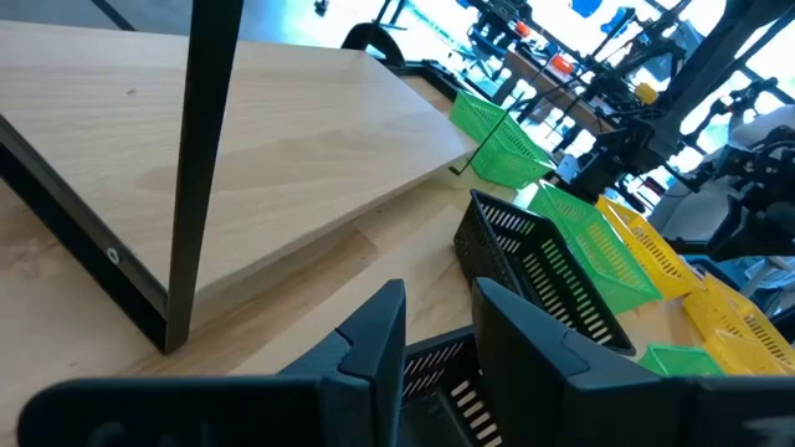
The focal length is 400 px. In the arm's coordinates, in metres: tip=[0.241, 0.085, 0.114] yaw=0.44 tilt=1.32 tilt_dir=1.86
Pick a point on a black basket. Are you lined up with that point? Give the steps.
Black basket: pixel (547, 266)
Going straight down, the gripper lands at: (316, 425)
Offset right in the picture ≈ 0.213 m
Offset up in the picture ≈ 0.222 m
Picture right, in the arm's axes = (cos(yaw), sin(yaw)) = (cos(0.44), sin(0.44)) = (0.905, 0.426)
Picture up, in the arm's axes = (-sin(yaw), cos(yaw)) = (-0.426, 0.905)
Move = offset right × picture right + offset up × picture up = 0.213 × (0.905, 0.426) + 0.222 × (-0.426, 0.905) = (0.098, 0.292) m
Goal = tip + move = (0.241, 0.085) + (0.098, 0.292) = (0.339, 0.377) m
Distance to move = √(0.098² + 0.292²) = 0.308 m
Lined up (within 0.02 m)? 0.308 ≥ 0.02, so no
